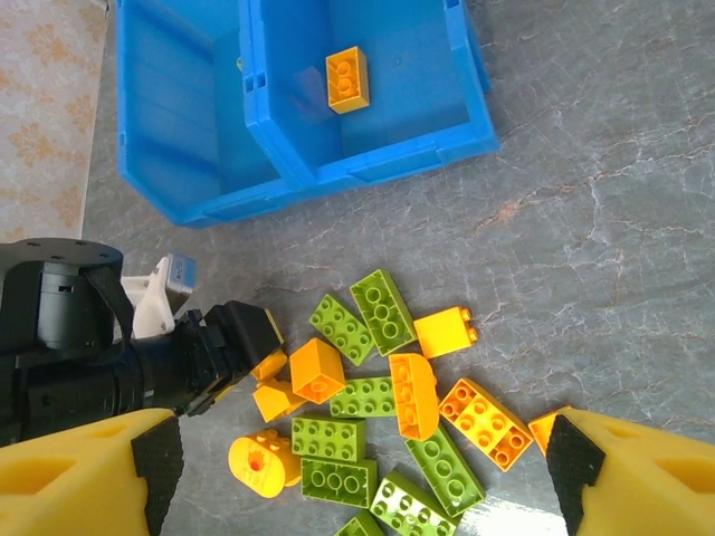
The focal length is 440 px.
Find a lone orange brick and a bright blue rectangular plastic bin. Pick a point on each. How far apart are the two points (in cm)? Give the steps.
Lone orange brick: pixel (348, 79), depth ~ 38.5 cm
Bright blue rectangular plastic bin: pixel (369, 156), depth ~ 33.4 cm
Gap across the image ~ 8.3 cm
Depth gap = 38.5 - 33.4 = 5.1 cm
Straight-line distance = sqrt(gap across the image**2 + depth gap**2) = sqrt(8.3**2 + 5.1**2) = 9.7 cm
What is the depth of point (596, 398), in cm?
30.2
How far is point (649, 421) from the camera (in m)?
0.287
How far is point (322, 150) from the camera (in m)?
0.369
